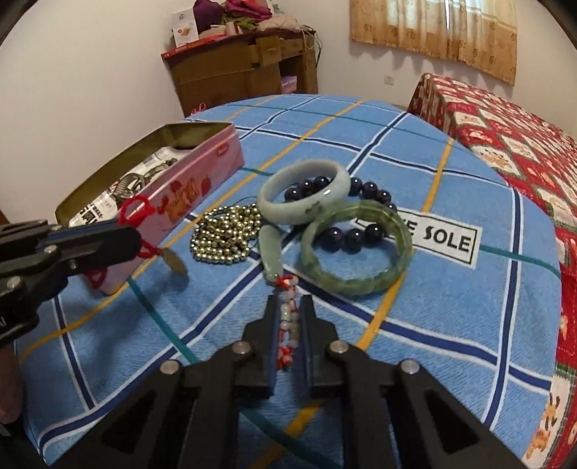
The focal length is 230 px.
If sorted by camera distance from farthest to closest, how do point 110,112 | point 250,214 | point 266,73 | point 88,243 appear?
1. point 266,73
2. point 110,112
3. point 250,214
4. point 88,243

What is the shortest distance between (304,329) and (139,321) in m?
0.113

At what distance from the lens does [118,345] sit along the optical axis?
0.362ft

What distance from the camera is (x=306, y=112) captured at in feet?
1.029

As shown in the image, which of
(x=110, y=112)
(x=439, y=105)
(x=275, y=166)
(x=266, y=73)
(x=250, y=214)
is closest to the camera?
(x=250, y=214)

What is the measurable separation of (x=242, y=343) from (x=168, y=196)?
0.145 m

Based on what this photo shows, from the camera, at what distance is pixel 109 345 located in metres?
0.109

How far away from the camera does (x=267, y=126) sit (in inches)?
11.63

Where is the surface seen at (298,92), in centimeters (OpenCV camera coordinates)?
(8.2, -119.5, 170.0)

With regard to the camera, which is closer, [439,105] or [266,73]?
[439,105]

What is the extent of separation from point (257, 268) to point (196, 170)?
10.8 cm

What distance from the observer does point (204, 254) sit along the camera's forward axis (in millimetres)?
156

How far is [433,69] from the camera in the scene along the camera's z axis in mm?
1317

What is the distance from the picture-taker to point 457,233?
0.440 ft

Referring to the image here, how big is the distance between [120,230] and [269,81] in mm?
1350

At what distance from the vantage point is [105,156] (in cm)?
88.5

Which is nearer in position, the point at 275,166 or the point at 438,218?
the point at 438,218

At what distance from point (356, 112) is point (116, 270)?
1.142 feet

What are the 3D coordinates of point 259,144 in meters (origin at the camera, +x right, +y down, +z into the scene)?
(-0.035, -0.109, 0.266)

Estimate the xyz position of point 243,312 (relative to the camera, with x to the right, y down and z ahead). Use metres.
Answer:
(-0.025, 0.045, 0.127)

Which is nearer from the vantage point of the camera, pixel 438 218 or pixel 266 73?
pixel 438 218

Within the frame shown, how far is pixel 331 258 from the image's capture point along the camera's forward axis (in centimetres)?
14.7

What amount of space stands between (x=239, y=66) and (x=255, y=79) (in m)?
0.116
